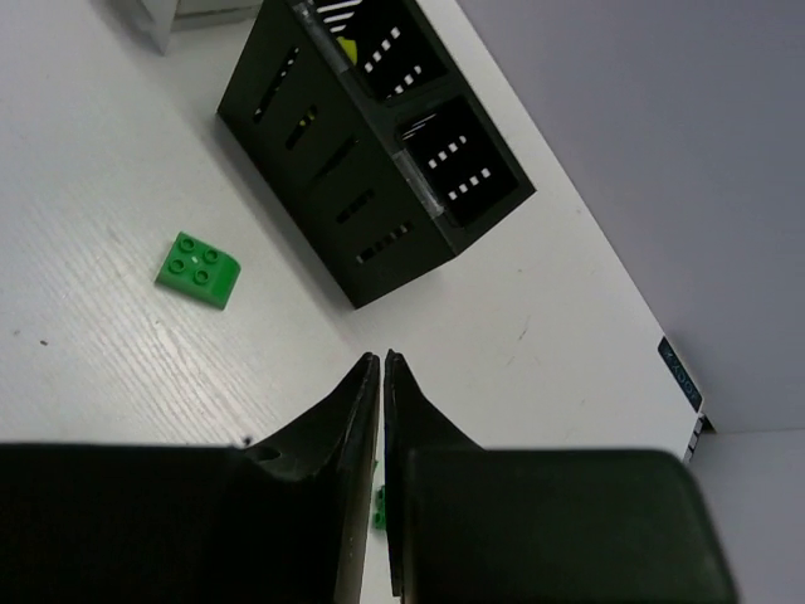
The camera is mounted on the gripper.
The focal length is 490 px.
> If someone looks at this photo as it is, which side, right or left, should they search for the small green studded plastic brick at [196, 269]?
Left
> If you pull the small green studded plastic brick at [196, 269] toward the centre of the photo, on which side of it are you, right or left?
Right
